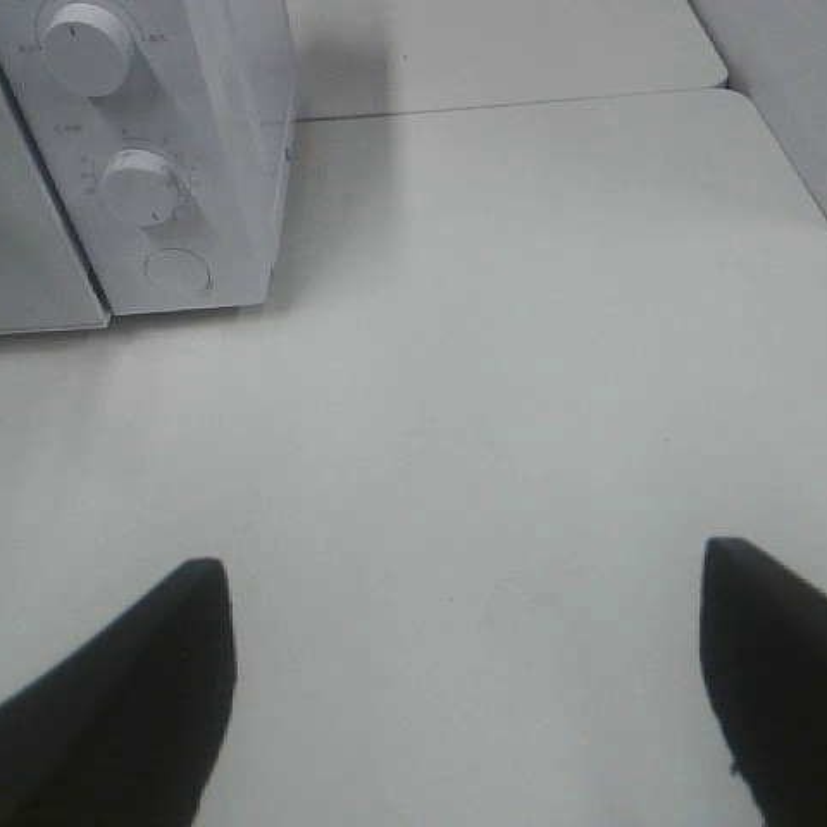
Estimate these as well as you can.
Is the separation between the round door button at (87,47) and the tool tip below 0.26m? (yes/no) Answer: no
